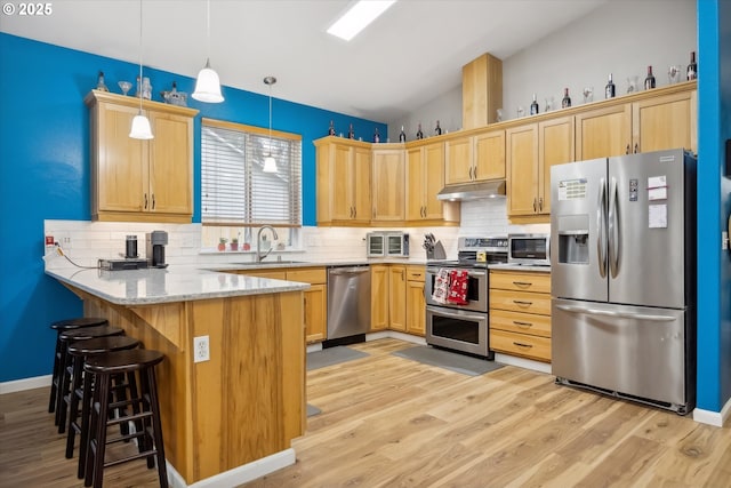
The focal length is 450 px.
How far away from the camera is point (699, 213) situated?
2955mm

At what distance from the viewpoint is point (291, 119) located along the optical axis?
5.33 meters

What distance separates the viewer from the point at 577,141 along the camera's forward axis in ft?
13.5

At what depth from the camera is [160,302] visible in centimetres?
190

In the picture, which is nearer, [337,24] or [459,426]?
[459,426]

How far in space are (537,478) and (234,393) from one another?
5.16ft

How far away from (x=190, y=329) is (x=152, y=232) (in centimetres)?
214

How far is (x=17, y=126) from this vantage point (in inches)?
141

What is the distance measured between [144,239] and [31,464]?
220cm

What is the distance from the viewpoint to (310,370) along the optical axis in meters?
4.11

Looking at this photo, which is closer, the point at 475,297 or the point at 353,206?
the point at 475,297

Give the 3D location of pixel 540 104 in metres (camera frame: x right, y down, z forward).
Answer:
(1.89, -1.50, 4.82)

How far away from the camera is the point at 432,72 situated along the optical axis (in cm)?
524

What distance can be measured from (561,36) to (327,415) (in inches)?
172

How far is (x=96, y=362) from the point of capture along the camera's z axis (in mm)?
2037

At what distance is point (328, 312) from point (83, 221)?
2.47 metres

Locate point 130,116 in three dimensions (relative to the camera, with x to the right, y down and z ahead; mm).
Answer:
(-2031, -1107, 3875)

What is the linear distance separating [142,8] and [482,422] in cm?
402

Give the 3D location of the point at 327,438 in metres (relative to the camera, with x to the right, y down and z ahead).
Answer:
(-0.23, 1.17, 2.71)

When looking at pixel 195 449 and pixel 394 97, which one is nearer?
pixel 195 449

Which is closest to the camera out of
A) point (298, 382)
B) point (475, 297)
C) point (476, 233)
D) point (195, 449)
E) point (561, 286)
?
point (195, 449)

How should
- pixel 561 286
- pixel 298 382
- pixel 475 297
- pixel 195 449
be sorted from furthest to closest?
pixel 475 297 → pixel 561 286 → pixel 298 382 → pixel 195 449

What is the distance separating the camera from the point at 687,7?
389cm
